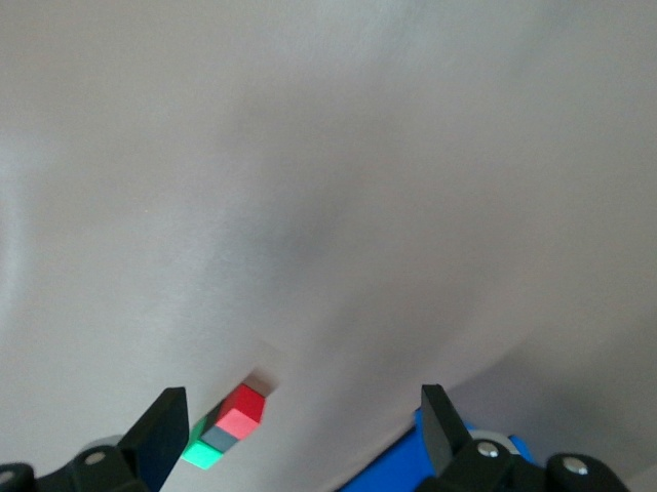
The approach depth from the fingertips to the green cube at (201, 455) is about 10.0 inches.
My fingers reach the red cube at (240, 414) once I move 3.1 inches to the left, 5.5 inches down and 9.0 inches forward.
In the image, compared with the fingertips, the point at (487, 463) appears lower.
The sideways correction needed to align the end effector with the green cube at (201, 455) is 5.1 inches to the left.
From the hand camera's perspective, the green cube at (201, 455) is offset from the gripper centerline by 8.0 inches down.
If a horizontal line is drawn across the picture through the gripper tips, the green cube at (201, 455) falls below it.
